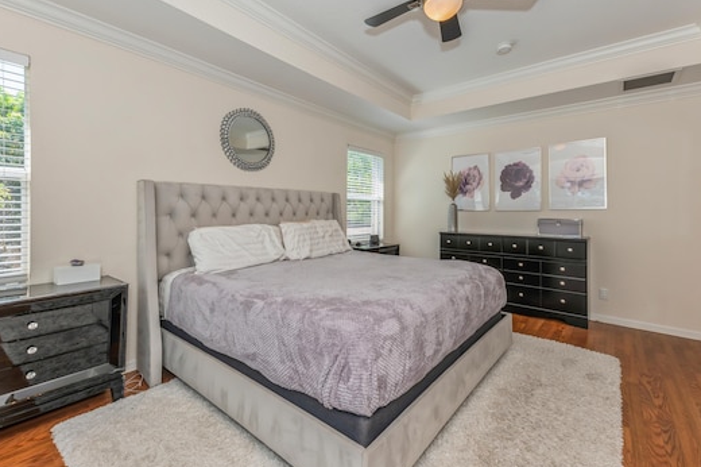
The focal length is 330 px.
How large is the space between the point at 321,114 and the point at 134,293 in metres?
2.82

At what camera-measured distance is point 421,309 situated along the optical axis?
169cm

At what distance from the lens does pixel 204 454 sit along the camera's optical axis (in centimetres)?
174

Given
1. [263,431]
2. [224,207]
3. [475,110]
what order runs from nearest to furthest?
1. [263,431]
2. [224,207]
3. [475,110]

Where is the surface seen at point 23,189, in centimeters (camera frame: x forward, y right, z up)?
(220, -214, 29)

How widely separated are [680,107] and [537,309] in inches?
100

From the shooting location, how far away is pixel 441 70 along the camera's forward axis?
3.62 metres

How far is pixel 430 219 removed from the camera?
16.6ft

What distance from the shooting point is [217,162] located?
3.18 meters

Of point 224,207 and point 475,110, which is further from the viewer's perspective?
point 475,110

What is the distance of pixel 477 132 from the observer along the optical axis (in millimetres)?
4550

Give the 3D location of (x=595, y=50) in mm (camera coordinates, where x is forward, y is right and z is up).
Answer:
(3091, 2389, 1778)

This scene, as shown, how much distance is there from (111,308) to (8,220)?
33.9 inches

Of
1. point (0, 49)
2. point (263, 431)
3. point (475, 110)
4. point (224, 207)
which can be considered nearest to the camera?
point (263, 431)

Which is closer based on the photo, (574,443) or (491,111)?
(574,443)

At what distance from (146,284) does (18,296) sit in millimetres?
704

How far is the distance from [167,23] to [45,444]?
8.92 ft

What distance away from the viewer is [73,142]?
7.72 feet

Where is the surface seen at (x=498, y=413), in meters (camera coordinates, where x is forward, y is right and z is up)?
(2.02, 0.93, -1.12)

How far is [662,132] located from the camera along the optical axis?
334cm

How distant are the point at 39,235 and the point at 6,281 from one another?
0.33 meters

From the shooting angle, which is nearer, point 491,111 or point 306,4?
point 306,4

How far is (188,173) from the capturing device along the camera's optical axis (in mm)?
2966
